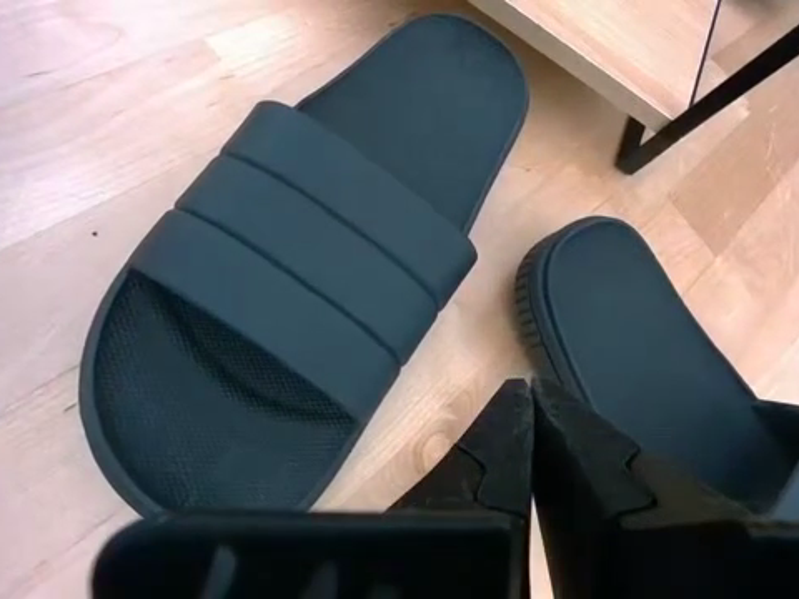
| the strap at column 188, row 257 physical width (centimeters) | 2 |
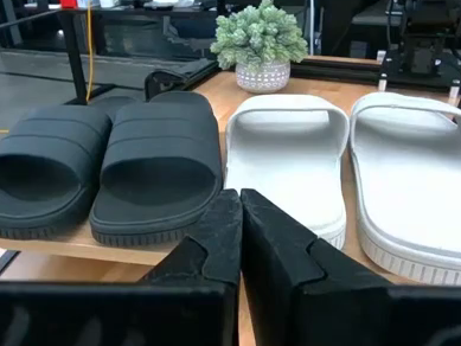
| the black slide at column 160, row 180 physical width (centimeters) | 9 |
